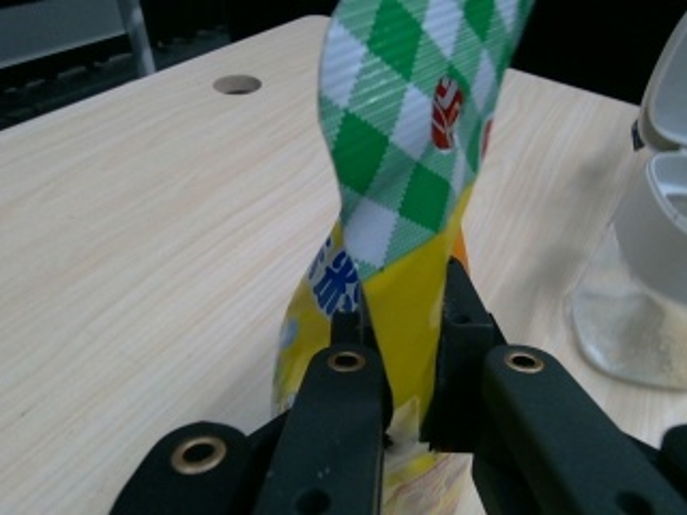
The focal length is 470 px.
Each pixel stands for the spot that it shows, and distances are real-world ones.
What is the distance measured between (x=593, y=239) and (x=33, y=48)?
5.833 feet

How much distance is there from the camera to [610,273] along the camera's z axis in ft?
0.789

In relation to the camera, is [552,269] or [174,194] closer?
[552,269]

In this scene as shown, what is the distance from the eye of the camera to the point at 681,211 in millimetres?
236

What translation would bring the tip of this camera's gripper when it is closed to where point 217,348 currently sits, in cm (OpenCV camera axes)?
(-8.3, 4.2, 14.5)

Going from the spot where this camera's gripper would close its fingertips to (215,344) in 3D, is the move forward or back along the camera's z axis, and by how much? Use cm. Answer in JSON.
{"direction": "forward", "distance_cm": 14.7}

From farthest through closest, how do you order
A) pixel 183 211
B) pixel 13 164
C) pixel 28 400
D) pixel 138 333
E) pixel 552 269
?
pixel 13 164 > pixel 183 211 > pixel 552 269 > pixel 138 333 > pixel 28 400

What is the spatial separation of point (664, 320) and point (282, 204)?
0.251 m

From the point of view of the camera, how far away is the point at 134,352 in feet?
0.834

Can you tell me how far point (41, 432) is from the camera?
0.728 feet

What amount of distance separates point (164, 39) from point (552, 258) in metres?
2.395

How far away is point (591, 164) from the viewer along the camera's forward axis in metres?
0.413

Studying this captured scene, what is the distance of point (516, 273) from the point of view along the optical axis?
12.15 inches

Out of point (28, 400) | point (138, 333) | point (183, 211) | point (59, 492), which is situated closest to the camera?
point (59, 492)

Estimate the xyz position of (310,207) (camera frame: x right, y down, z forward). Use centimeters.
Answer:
(-2.4, -3.8, 35.1)

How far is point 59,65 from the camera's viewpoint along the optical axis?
1.938m

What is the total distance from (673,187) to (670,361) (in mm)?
91

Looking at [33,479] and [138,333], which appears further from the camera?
[138,333]

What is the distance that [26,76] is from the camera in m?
1.867

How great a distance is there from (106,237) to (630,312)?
0.319 m

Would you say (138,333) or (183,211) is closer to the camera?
(138,333)

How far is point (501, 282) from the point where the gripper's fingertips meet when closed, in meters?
0.210

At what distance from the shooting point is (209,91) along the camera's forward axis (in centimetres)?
48.0

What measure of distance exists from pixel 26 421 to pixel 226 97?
1.127 feet

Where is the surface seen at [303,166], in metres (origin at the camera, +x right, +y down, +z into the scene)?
(-0.032, -0.076, 0.390)

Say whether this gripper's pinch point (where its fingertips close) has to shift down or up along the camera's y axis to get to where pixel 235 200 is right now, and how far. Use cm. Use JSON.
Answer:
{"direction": "up", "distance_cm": 5.0}

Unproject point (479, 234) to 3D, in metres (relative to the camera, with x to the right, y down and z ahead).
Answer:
(0.100, -0.016, 0.336)
